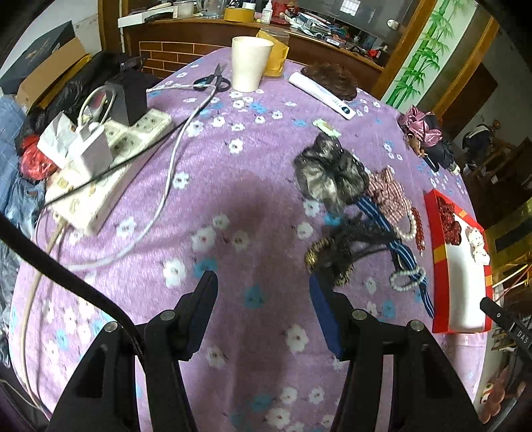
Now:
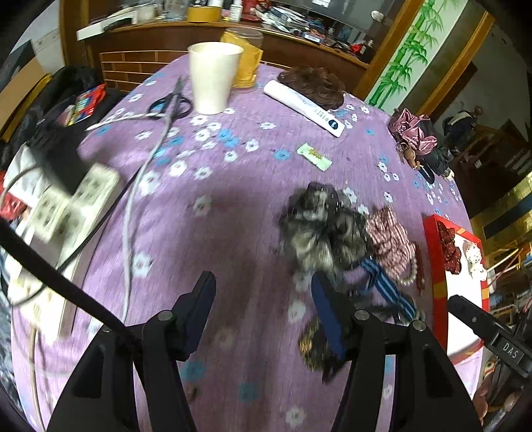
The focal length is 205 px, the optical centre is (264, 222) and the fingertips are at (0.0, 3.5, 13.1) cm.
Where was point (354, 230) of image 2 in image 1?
[353, 167]
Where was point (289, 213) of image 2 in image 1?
[302, 154]
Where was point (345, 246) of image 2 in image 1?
[346, 179]
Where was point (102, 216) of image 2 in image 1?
[154, 141]
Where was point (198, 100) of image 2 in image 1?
[235, 80]
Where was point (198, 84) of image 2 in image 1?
[236, 68]
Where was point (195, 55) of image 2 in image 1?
[235, 44]
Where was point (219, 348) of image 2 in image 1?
[235, 249]
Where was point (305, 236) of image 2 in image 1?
[314, 170]
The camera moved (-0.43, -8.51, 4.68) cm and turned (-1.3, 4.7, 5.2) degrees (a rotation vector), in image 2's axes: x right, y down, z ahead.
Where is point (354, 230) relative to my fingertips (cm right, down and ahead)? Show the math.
In image 1: (353, 167)
Lens distortion: too large to triangulate
Estimated depth ~ 17.7 cm
Right of the camera ~ 8.3 cm
Down from the camera ~ 0.8 cm
Offset = (right, down, depth) - fingertips = (8.3, 0.8, 17.7) - (0.0, 3.5, 13.1) = (8.3, -2.7, 4.6) cm
Would closing now pinch that exact spot? no
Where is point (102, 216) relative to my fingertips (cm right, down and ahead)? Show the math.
In image 1: (154, 141)
Lens distortion: too large to triangulate
Estimated depth ~ 15.3 cm
Right of the camera ~ -15.8 cm
Down from the camera ~ -0.6 cm
Offset = (right, down, depth) - fingertips = (-15.8, -0.6, 15.3) - (0.0, 3.5, 13.1) = (-15.8, -4.1, 2.2) cm
Would closing now pinch that exact spot? no
